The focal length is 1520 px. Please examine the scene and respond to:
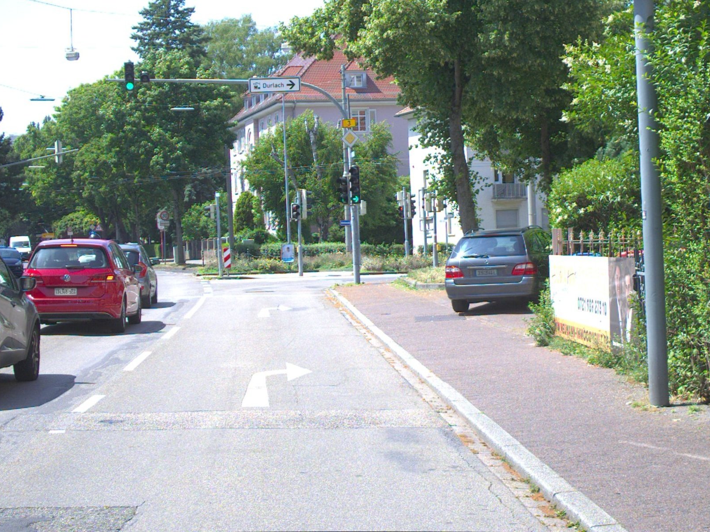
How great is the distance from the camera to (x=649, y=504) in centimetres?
842

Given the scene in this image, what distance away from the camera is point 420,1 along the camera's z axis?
34.1 metres

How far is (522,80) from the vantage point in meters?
36.2

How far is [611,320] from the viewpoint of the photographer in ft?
54.1

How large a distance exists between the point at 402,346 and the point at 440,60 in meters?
15.0

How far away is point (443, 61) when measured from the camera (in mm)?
35407

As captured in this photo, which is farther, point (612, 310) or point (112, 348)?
point (112, 348)

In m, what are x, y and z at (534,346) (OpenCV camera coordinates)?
(2.36, 1.06, 20.08)

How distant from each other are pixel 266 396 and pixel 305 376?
7.55 feet

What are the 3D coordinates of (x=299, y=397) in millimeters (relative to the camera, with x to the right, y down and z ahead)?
(-542, 1277, 14858)

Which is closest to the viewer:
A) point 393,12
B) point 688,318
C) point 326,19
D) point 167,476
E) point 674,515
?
point 674,515

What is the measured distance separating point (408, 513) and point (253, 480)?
1471mm

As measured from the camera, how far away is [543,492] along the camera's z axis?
30.3ft

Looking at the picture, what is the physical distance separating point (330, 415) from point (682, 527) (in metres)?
5.94

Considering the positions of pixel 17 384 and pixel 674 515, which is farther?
pixel 17 384

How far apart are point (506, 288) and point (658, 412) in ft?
47.6

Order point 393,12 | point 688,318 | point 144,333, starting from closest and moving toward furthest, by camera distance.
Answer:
point 688,318 → point 144,333 → point 393,12

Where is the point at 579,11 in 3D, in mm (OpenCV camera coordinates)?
(5215, -5877, 35289)

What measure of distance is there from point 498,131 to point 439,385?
29.4 meters

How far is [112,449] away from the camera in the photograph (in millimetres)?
11233

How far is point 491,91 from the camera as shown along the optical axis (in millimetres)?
36874

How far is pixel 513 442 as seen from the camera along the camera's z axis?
1127cm

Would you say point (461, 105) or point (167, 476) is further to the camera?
point (461, 105)
